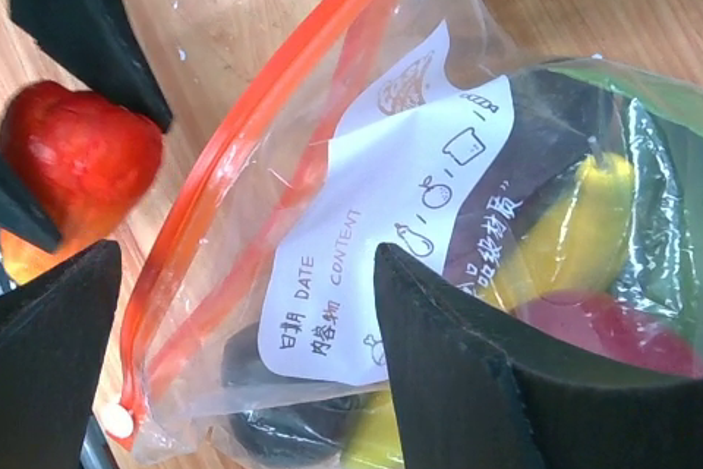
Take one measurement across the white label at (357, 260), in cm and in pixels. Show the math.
Physical size ≈ 10.3 cm
Edges: (300, 376), (447, 82)
Size in pixels = √((447 - 300)² + (376 - 82)²) = 329 px
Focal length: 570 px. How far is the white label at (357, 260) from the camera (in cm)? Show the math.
Distance = focal length · physical size / size in pixels = 570 · 10.3 / 329 = 17.8 cm
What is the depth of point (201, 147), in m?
0.29
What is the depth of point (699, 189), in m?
0.17
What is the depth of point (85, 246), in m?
0.20
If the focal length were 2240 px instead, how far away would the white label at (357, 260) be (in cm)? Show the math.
Distance = focal length · physical size / size in pixels = 2240 · 10.3 / 329 = 70.1 cm
